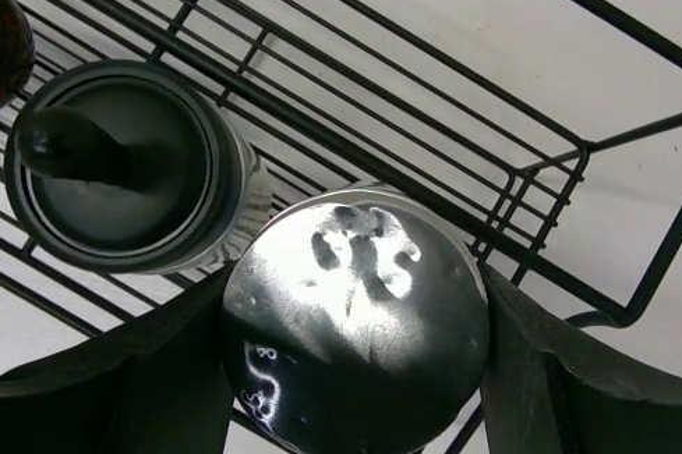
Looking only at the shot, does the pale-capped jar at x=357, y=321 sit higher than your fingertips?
no
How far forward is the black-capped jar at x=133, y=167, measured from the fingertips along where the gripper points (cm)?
2.3cm
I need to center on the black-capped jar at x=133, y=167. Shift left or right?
left
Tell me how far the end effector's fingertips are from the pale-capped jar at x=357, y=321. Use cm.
3.5cm
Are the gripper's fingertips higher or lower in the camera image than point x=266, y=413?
higher
